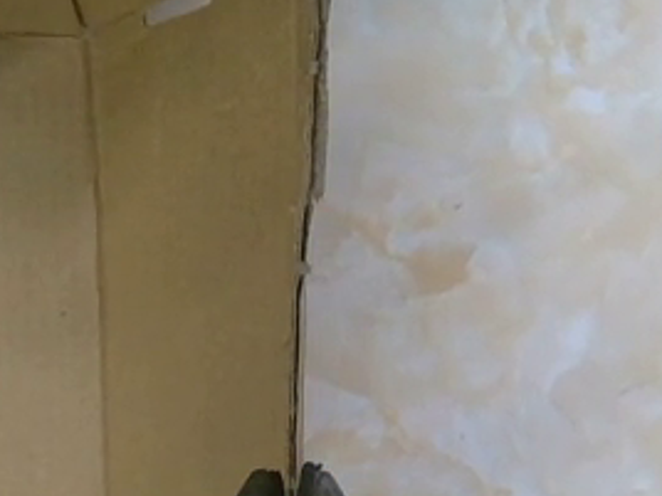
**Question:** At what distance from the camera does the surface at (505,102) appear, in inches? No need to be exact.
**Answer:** about 11 inches

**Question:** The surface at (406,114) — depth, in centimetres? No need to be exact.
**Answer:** about 27 centimetres

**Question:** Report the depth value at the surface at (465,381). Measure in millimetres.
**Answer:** about 293 millimetres

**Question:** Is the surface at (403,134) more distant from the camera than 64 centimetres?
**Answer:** no

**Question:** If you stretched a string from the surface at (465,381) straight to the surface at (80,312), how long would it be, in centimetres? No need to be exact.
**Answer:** about 12 centimetres

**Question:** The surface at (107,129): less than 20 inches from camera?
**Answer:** yes

